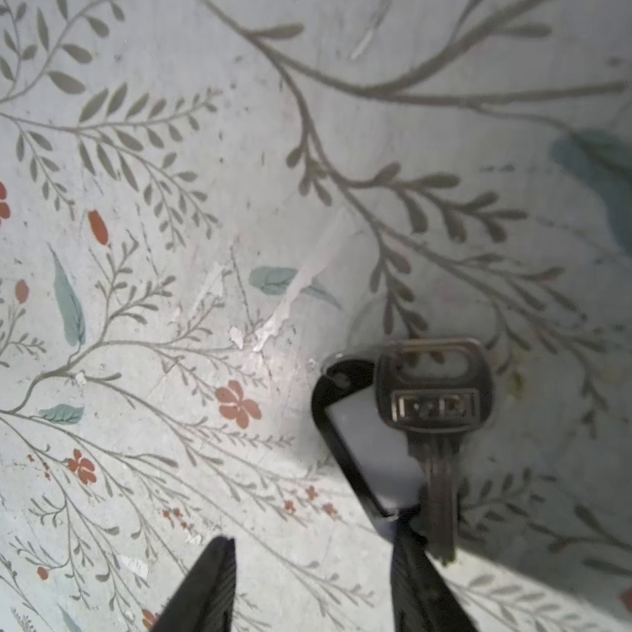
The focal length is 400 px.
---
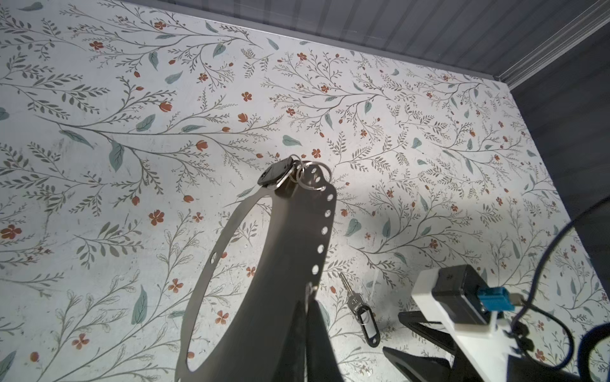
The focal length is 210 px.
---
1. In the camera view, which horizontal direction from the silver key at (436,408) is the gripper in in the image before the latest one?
left
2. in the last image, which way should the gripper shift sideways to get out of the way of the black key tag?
left
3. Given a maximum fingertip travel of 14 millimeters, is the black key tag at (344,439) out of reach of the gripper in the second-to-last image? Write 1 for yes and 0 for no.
1
